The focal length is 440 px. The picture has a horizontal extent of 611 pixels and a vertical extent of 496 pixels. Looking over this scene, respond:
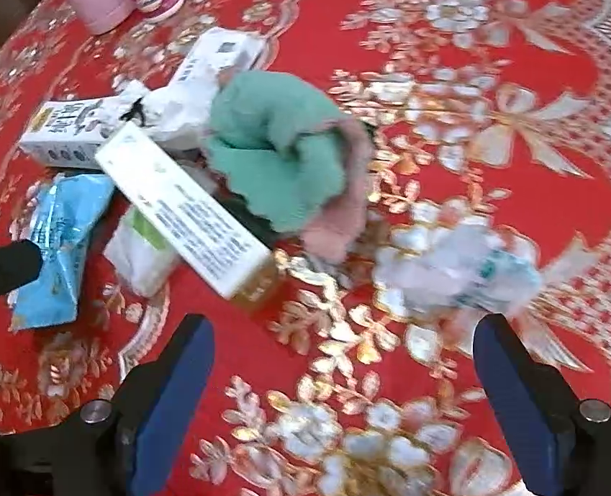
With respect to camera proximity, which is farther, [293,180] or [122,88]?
[122,88]

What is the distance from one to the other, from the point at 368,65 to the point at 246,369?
207 mm

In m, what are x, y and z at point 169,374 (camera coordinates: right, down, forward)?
(-0.031, 0.029, 0.094)

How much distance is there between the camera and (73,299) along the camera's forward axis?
0.754ft

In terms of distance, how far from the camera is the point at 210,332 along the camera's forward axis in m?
0.121

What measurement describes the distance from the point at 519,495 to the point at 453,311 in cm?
9.1

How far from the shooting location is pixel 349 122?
19.0 cm

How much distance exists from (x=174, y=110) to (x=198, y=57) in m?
0.101

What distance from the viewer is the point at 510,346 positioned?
0.314ft

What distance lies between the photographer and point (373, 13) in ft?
1.001

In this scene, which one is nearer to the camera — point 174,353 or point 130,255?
point 174,353

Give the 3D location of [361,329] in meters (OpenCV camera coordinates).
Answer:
(0.026, 0.038, 0.205)

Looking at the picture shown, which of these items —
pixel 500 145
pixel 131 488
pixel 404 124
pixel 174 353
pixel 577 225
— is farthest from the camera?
pixel 404 124

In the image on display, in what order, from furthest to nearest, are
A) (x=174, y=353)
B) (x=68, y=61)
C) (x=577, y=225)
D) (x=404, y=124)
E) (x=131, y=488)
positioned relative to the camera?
(x=68, y=61) > (x=404, y=124) > (x=577, y=225) > (x=174, y=353) > (x=131, y=488)

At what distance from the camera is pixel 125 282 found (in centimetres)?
25.6

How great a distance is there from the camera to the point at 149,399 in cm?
8.5

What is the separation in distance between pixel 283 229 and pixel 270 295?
0.037 m

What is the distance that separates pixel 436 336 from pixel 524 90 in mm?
161

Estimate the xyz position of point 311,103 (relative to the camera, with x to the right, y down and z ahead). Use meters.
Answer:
(0.002, -0.067, 0.199)

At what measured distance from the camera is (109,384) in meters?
0.229

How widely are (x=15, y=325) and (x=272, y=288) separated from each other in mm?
206

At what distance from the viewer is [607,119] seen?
0.689 ft

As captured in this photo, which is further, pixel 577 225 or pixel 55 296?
pixel 55 296
